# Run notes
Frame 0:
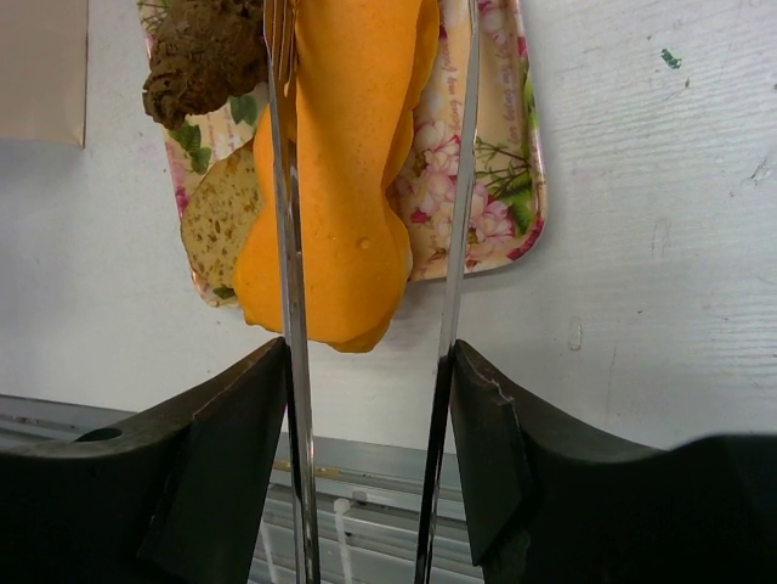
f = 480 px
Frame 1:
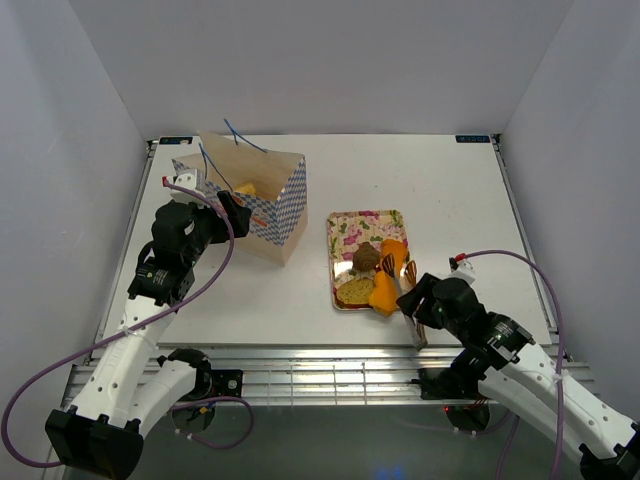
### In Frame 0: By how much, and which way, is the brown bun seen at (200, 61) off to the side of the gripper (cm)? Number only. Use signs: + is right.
-7.0

